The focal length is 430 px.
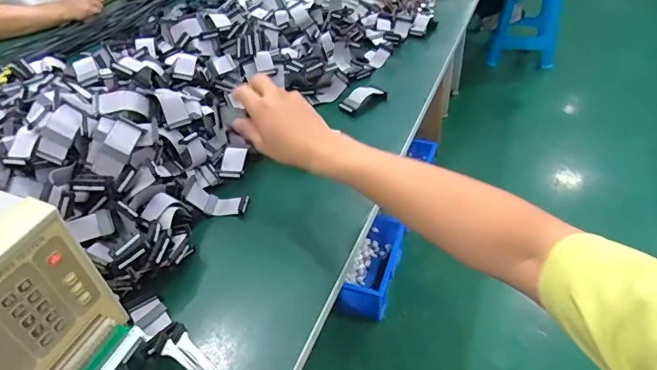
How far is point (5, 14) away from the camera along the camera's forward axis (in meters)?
1.196

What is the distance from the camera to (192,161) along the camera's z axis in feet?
2.056

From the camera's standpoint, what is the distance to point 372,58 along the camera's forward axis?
0.945m

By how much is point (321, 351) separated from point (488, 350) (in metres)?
0.462

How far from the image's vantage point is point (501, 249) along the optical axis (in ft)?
1.326

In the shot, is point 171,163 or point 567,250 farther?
point 171,163

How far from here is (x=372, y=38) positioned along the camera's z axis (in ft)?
3.251

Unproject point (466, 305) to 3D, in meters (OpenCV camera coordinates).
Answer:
(0.394, 0.344, 1.234)

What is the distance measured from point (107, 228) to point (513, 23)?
240.9 centimetres

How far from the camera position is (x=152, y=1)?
1.319 metres

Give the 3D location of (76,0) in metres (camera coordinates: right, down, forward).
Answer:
(-0.727, -0.532, 1.248)

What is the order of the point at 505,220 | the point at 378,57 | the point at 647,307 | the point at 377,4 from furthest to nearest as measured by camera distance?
the point at 377,4 > the point at 378,57 > the point at 505,220 > the point at 647,307

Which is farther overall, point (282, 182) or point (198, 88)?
point (198, 88)

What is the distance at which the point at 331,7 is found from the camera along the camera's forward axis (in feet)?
3.522

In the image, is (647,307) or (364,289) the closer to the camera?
(647,307)

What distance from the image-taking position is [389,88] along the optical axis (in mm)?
898

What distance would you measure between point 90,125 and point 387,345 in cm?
101.7

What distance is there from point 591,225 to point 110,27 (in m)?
1.991

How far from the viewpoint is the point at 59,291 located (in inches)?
15.30

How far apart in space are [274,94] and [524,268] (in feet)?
1.035

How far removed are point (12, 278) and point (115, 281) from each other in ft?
0.494

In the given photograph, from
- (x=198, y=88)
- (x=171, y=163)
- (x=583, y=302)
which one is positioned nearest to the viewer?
(x=583, y=302)

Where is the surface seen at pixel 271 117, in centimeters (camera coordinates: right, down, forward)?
(-6.3, -7.4, 48.0)
